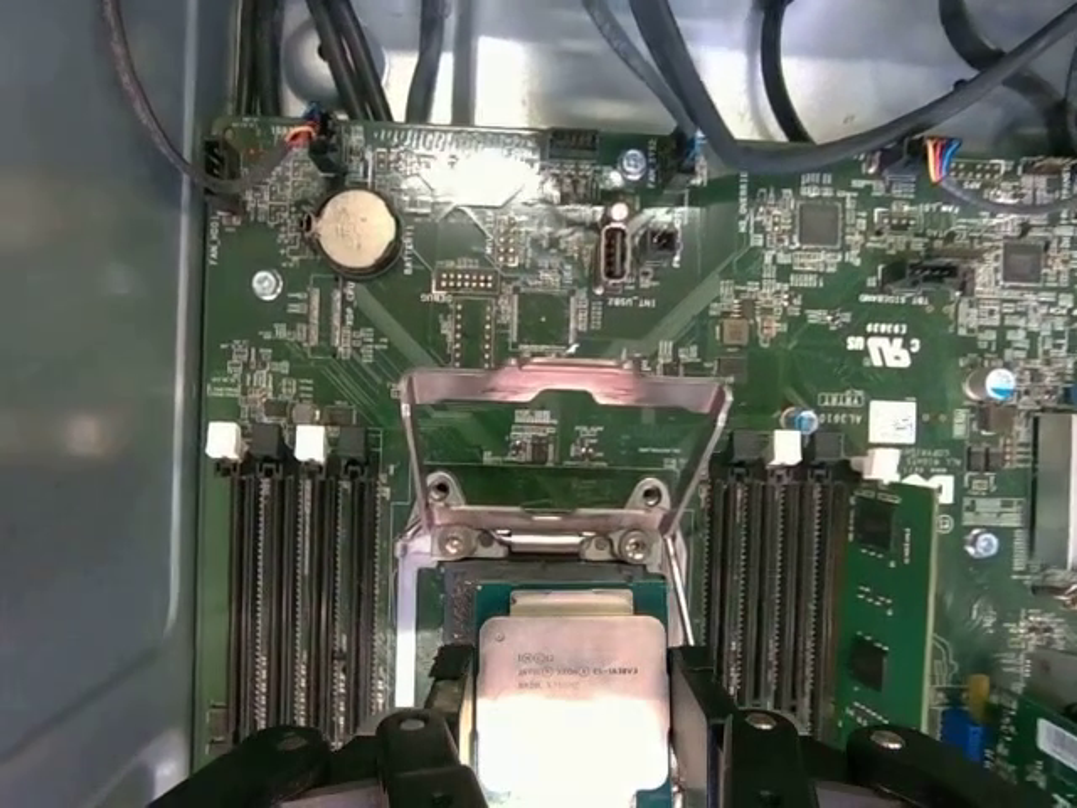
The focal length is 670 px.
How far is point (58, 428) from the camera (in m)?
0.12
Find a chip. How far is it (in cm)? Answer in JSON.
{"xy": [817, 217], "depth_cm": 18.0}
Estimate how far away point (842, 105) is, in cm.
19.3
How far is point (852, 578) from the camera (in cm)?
16.9
